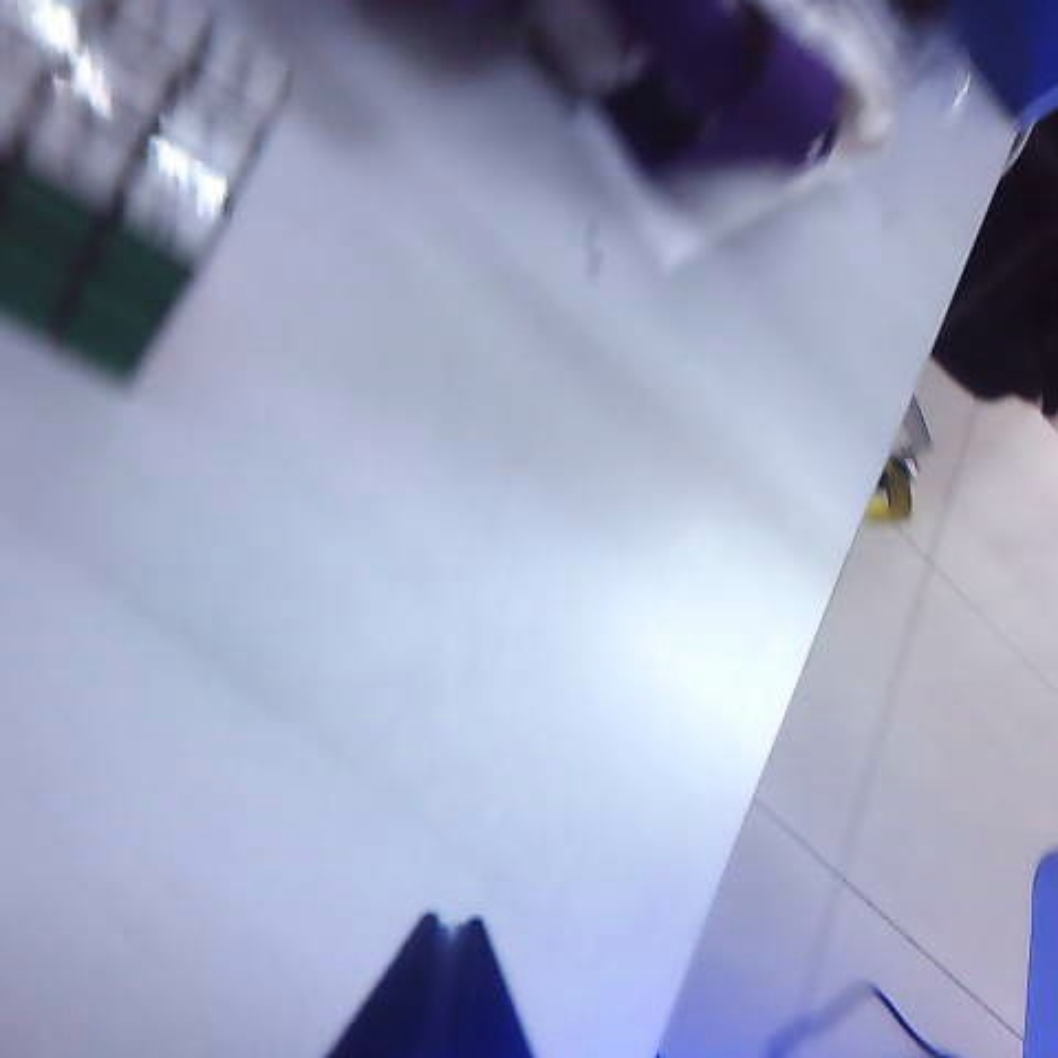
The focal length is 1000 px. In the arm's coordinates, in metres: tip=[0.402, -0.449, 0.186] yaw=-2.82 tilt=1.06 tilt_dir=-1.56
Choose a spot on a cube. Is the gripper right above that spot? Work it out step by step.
Cube: pixel (65, 188)
Going straight down, the gripper lands at: (154, 987)
Gap right in the image ≈ -0.055 m
Gap up in the image ≈ 0.131 m
Image right, in the arm's axes = (cos(yaw), sin(yaw)) = (cos(-2.82), sin(-2.82)) = (-0.949, -0.316)
Image up, in the arm's axes = (-sin(yaw), cos(yaw)) = (0.316, -0.949)
Move = gap right × image right + gap up × image up = -0.055 × (-0.949, -0.316) + 0.131 × (0.316, -0.949) = (0.094, -0.107) m
New position = tip + move = (0.402, -0.449) + (0.094, -0.107) = (0.496, -0.556) m
Length of the move = √(0.094² + (-0.107)²) = 0.142 m
Lined up (within 0.02 m)? 0.142 ≥ 0.02, so no
